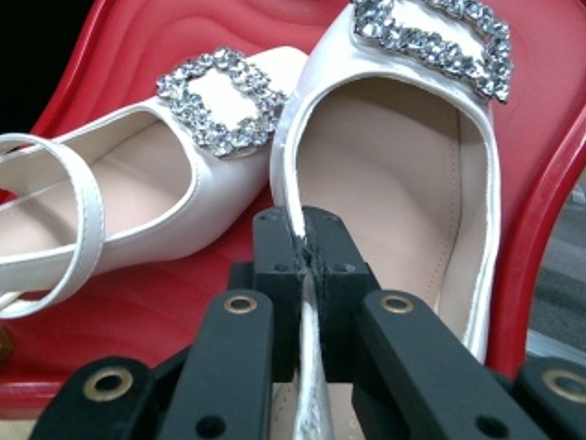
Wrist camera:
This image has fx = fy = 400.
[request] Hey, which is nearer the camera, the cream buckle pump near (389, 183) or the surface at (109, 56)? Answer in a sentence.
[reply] Measured from the camera, the closer of the cream buckle pump near (389, 183) and the surface at (109, 56) is the cream buckle pump near (389, 183).
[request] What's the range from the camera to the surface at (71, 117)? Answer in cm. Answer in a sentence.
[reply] The distance from the camera to the surface at (71, 117) is 22.9cm.
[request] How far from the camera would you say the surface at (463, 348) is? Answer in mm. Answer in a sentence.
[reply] From where the picture was taken, the surface at (463, 348) is about 63mm away.
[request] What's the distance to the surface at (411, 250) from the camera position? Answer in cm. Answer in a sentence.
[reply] The distance between the lens and the surface at (411, 250) is 16.8cm.
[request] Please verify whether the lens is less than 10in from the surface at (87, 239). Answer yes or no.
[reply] Yes.
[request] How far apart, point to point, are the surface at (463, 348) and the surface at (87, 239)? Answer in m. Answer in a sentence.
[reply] The direct distance between the surface at (463, 348) and the surface at (87, 239) works out to 0.115m.
